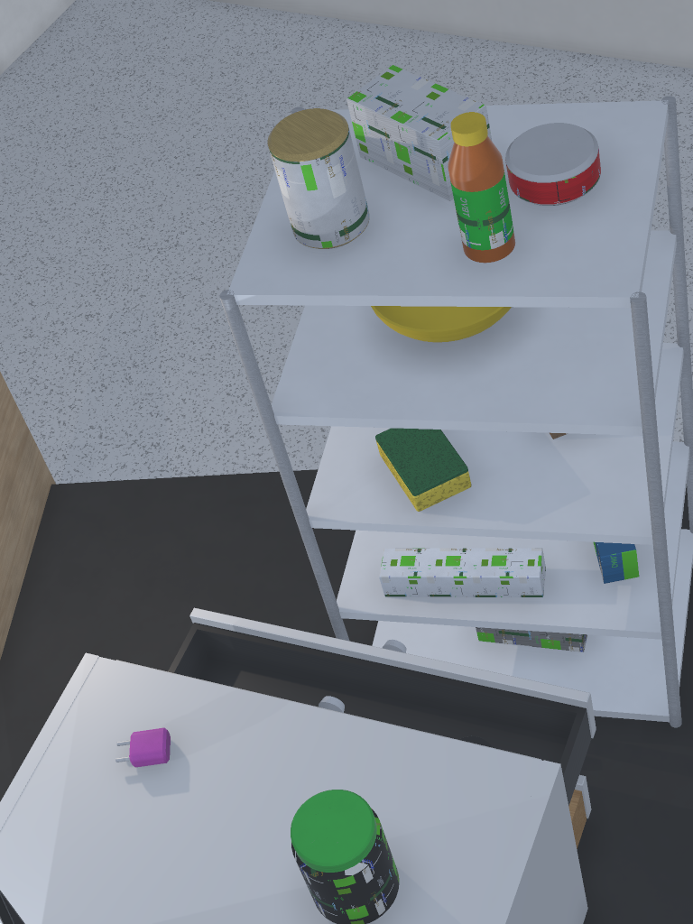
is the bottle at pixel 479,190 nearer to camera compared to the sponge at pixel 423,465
yep
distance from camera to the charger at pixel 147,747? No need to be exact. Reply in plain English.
1.6 m, roughly.
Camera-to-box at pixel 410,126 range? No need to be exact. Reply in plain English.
Estimated at 1.5 m.
